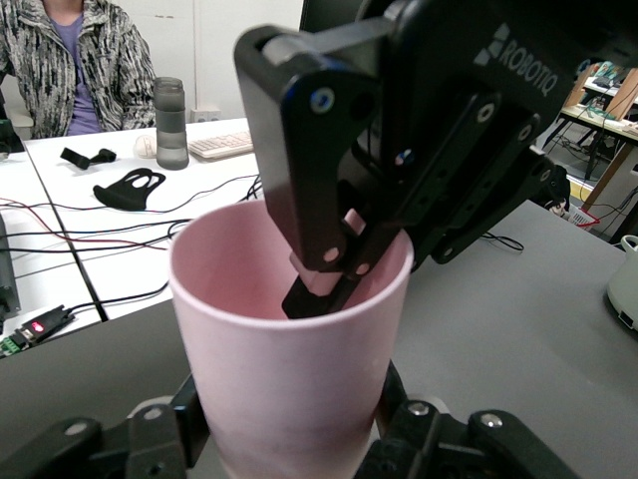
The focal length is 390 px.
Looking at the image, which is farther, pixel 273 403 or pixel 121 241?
pixel 121 241

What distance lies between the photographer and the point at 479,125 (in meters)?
0.10

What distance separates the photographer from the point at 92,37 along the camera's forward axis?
1.32 metres

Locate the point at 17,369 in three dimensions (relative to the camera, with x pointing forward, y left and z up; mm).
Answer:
(506, 402, -166)

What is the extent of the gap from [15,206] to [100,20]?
0.91 metres

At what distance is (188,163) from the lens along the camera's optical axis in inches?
40.61

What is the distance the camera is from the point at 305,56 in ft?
0.25

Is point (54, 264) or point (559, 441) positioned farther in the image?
point (54, 264)

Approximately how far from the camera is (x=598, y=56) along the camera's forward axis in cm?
10.6

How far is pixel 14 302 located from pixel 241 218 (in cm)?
60.9

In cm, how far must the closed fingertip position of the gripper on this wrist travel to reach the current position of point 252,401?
7.2

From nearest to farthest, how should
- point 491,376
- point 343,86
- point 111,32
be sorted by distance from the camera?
point 343,86 < point 491,376 < point 111,32

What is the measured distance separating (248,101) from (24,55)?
1.63 meters

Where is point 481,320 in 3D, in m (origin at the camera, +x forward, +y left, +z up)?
(0.736, -0.305, -0.147)

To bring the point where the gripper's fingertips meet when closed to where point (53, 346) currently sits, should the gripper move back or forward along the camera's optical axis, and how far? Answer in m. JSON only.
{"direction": "forward", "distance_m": 0.376}

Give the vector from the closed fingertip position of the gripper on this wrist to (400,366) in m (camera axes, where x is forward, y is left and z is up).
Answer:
(0.452, -0.135, -0.134)

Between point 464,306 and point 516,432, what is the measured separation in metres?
0.70

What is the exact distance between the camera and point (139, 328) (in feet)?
1.93

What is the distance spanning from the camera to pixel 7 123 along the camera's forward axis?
910 millimetres

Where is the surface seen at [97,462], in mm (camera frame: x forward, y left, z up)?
(101, 60, -58)

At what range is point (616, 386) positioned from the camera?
0.66 meters

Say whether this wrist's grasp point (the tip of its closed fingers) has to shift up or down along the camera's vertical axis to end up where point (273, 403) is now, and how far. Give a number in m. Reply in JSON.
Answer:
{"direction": "up", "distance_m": 0.022}

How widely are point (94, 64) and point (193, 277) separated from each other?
5.201ft

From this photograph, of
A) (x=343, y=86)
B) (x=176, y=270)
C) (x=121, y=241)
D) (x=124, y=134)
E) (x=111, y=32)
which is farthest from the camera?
(x=111, y=32)

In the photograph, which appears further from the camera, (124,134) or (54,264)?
(124,134)

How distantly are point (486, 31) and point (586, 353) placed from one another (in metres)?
0.82

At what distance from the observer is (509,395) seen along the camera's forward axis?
608mm
